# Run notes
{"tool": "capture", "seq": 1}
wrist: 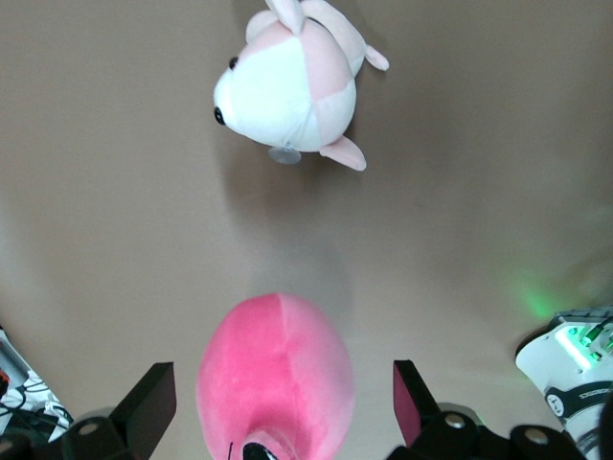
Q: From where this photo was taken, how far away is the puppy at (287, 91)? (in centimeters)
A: 27.0 cm
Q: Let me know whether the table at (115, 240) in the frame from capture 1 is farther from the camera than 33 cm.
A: yes
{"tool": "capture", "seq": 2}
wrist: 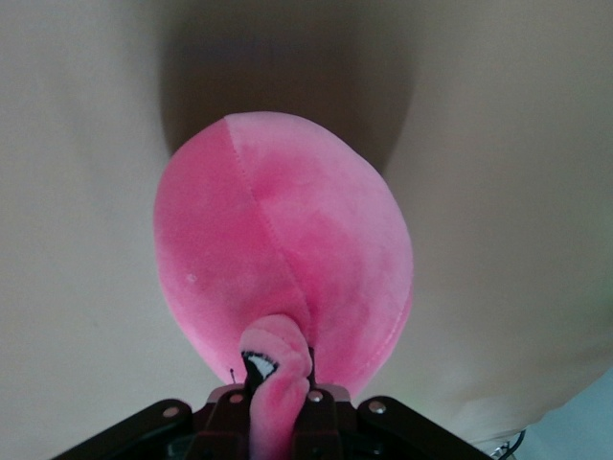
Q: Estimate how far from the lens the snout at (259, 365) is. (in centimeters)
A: 12.6 cm
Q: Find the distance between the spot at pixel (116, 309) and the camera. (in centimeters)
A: 32.5 cm
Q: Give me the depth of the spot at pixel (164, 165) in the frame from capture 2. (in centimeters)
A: 24.0 cm
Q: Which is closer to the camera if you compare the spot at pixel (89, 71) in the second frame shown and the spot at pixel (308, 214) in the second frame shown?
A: the spot at pixel (308, 214) in the second frame shown
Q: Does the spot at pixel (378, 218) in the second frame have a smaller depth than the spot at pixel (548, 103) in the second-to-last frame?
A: yes
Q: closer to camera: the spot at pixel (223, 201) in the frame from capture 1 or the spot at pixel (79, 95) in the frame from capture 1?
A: the spot at pixel (79, 95) in the frame from capture 1
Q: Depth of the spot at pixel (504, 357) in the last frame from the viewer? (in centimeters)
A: 60.5 cm
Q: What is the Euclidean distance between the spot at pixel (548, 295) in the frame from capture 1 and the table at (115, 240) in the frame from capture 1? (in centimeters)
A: 74.2 cm
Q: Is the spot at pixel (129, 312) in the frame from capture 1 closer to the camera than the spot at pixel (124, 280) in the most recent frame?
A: no
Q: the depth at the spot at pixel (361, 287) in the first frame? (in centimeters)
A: 62.1 cm
